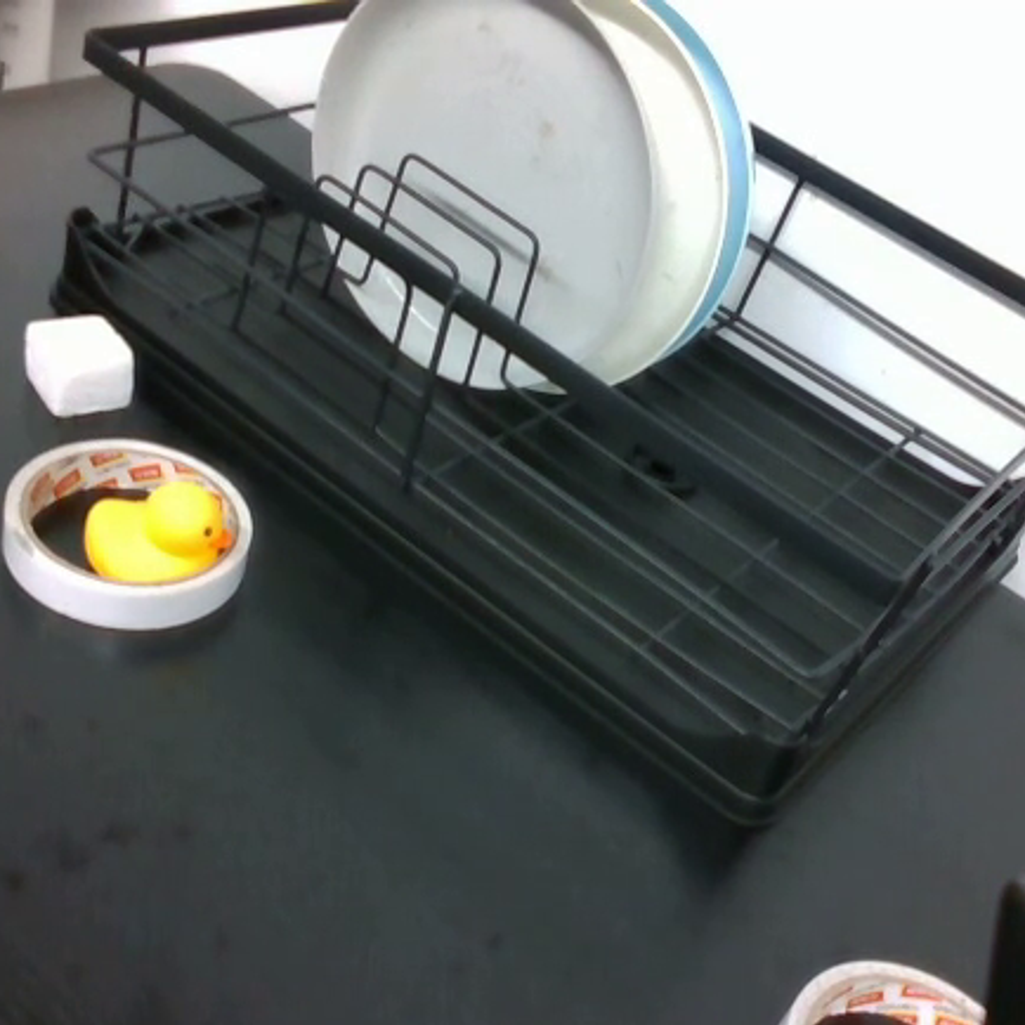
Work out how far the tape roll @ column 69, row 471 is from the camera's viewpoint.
57.0 centimeters
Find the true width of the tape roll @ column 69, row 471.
9.0 centimeters
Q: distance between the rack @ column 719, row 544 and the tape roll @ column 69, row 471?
29.2 centimeters
